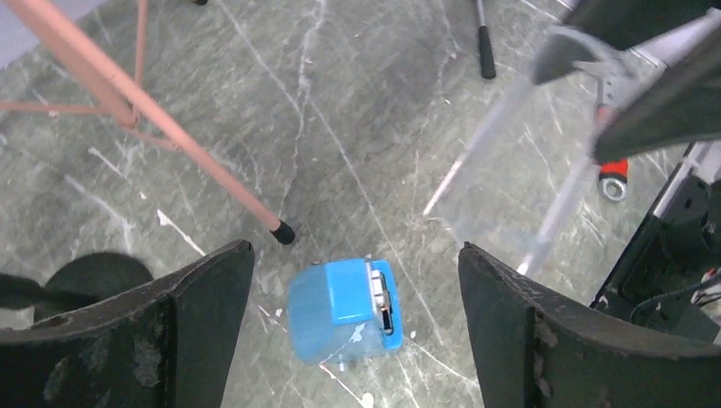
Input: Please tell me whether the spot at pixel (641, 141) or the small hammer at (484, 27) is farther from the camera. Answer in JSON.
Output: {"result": "small hammer at (484, 27)"}
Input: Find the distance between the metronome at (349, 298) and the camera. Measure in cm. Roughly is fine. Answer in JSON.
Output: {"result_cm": 25}
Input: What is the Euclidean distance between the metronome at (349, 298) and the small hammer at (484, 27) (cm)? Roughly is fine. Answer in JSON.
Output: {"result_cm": 47}
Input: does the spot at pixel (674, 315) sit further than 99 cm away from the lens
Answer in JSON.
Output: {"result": false}
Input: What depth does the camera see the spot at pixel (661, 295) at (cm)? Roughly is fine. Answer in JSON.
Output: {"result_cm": 45}
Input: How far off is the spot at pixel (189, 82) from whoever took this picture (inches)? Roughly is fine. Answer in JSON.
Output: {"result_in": 20}
